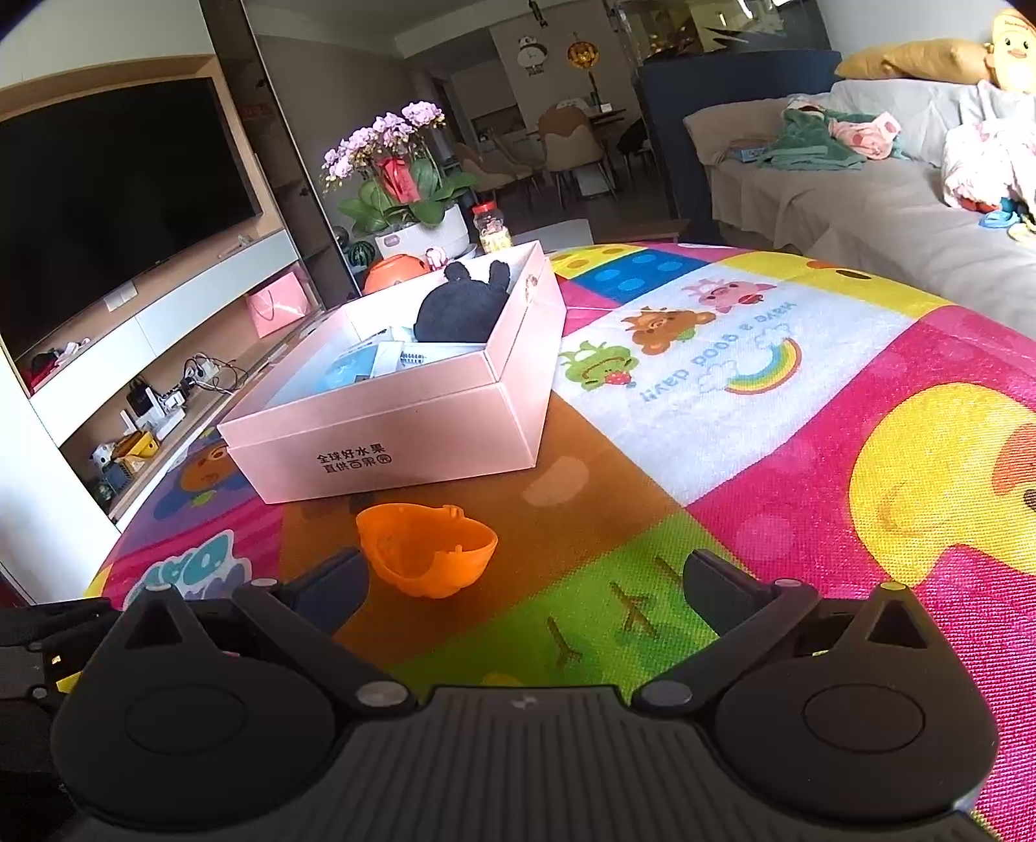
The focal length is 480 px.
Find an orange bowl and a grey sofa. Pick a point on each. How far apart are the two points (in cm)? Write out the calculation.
Orange bowl: pixel (427, 550), depth ≈ 19.6 cm
Grey sofa: pixel (861, 214), depth ≈ 67.5 cm
Gap across the image ≈ 82.3 cm
Depth gap = 67.5 - 19.6 = 47.9 cm
Distance = sqrt(gap across the image^2 + depth gap^2) = sqrt(82.3^2 + 47.9^2) = 95.2 cm
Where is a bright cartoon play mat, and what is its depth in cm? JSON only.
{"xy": [809, 414], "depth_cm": 20.2}
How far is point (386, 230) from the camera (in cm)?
120.4
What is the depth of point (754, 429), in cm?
21.1
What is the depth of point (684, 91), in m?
1.57
